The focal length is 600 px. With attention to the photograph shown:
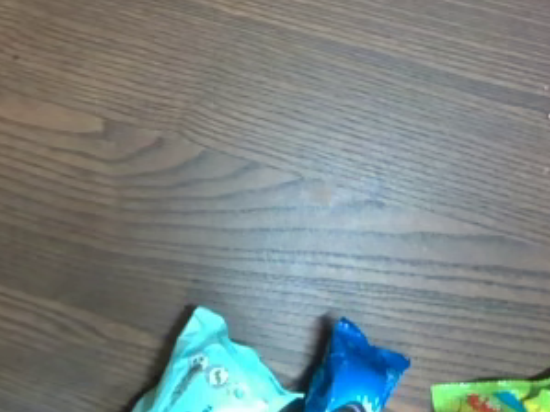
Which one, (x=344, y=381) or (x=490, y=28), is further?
(x=490, y=28)

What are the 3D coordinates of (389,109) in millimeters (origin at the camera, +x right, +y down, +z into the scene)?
(70, -62, 411)

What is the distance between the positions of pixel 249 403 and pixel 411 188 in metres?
0.173

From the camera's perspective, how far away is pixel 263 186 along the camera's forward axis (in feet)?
1.298

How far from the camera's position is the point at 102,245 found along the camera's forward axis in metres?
0.377

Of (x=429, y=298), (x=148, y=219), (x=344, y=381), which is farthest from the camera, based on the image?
(x=429, y=298)

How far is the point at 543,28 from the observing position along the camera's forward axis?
430 mm

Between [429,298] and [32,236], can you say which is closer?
[32,236]

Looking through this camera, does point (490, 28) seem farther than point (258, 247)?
Yes

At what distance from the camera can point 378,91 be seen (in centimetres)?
41.1

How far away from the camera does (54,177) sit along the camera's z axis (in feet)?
1.228

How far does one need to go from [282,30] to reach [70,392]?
27.4 cm

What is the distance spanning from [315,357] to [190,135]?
0.545 feet

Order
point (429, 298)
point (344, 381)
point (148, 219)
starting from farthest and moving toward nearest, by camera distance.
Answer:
point (429, 298), point (148, 219), point (344, 381)

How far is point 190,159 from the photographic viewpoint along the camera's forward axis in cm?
38.9

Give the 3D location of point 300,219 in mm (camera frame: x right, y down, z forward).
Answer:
(15, 9, 398)

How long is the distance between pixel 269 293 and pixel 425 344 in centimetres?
10.7

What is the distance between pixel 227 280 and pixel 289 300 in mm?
43

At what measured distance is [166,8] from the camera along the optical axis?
39.2 cm

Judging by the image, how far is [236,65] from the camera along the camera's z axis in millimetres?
397

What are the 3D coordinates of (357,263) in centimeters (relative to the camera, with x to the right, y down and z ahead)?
(5.1, 3.8, 40.3)

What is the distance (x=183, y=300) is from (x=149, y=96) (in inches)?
5.31

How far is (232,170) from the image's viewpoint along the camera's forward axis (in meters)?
0.393
